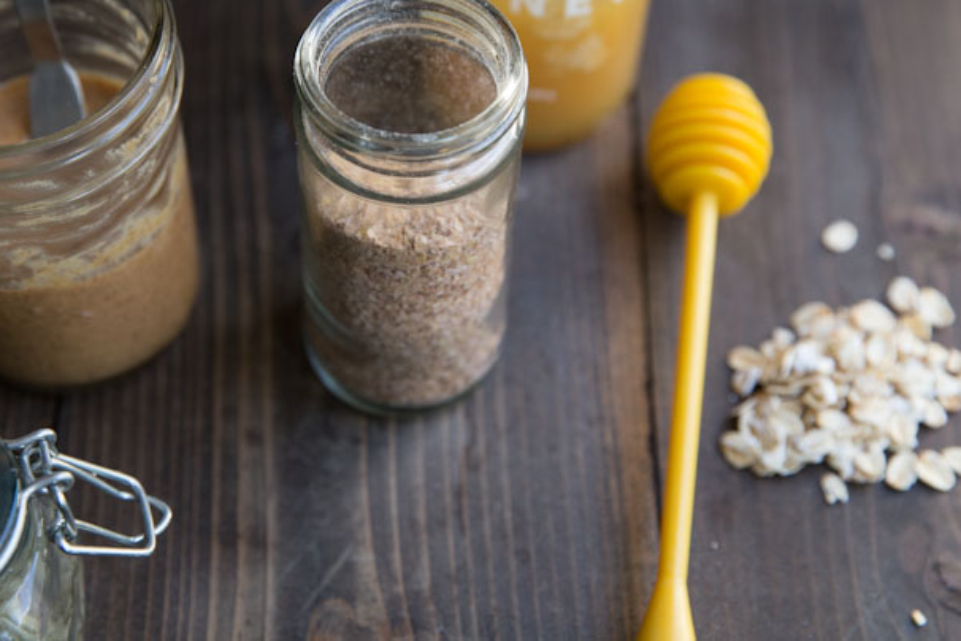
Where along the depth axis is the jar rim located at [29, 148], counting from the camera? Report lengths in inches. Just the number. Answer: 16.9
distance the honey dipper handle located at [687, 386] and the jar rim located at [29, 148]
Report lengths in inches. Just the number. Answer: 6.5
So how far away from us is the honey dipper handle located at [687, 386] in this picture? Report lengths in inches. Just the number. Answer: 18.8
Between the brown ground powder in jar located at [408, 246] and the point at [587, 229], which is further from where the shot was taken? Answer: point at [587, 229]
